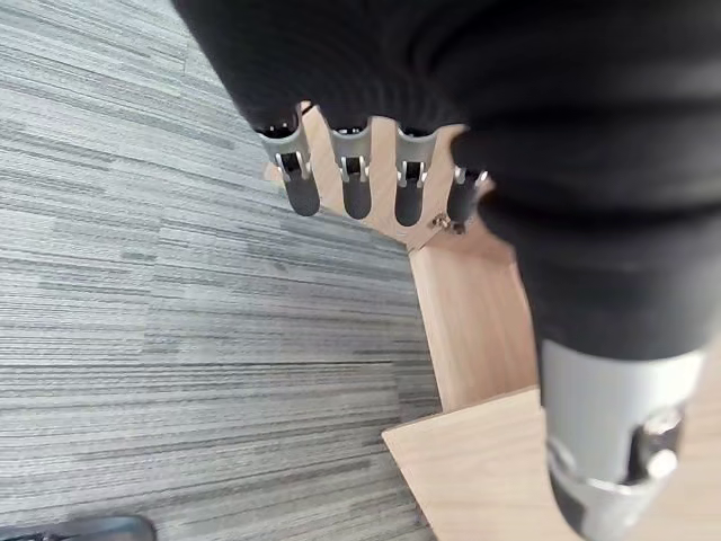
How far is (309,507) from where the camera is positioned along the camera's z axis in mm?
473

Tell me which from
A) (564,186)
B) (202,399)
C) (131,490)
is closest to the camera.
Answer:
(564,186)

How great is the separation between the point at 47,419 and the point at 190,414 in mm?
140

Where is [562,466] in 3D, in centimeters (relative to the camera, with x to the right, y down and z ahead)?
(4.0, 3.6, 7.3)

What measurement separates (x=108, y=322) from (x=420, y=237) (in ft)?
1.82

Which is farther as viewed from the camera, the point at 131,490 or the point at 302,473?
the point at 302,473

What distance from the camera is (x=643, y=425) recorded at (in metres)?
0.06

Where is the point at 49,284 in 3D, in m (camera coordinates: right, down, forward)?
(-0.396, -0.008, 0.437)

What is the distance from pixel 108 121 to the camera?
587mm

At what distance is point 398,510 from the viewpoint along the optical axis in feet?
1.74

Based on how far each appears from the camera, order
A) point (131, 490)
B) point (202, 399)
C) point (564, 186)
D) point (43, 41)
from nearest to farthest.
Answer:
point (564, 186)
point (131, 490)
point (202, 399)
point (43, 41)

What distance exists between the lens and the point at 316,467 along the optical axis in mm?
498

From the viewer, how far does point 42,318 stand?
41.7 cm

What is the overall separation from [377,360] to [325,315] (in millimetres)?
126

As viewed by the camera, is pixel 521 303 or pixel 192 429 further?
pixel 521 303

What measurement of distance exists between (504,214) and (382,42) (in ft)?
0.12

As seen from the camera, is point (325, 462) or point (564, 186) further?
point (325, 462)

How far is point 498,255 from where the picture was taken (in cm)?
82.1

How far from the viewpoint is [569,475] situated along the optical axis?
0.07m

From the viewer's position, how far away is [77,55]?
615mm

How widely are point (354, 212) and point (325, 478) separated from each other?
0.44 meters

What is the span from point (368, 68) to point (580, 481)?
9.2cm

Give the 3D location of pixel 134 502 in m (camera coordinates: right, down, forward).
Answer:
(-0.258, 0.233, 0.388)
